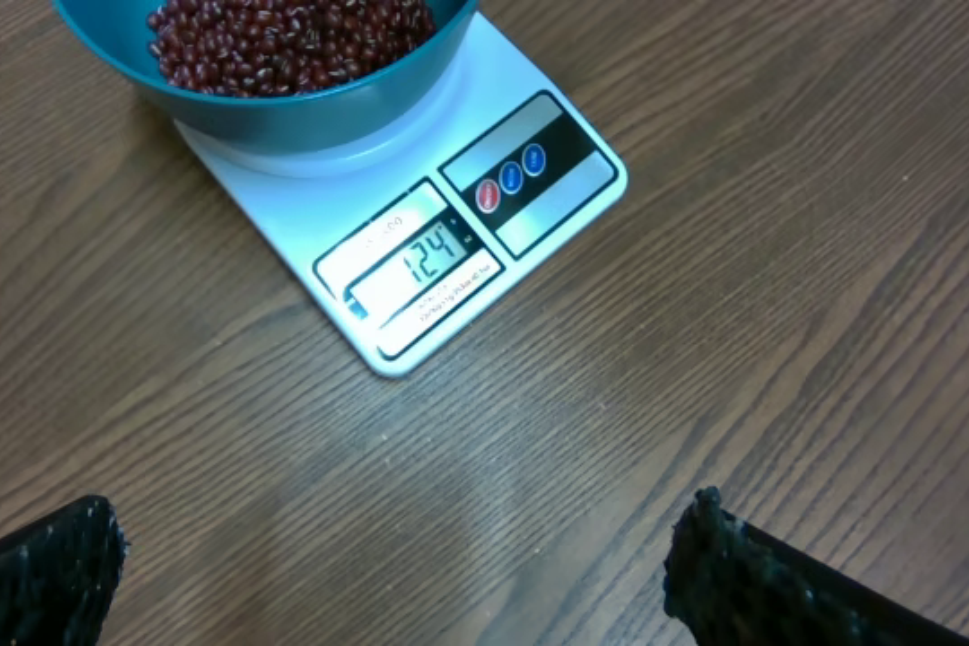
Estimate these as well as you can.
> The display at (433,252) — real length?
5.2 cm
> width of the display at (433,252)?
2.0 cm
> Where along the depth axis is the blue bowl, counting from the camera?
20.0 cm
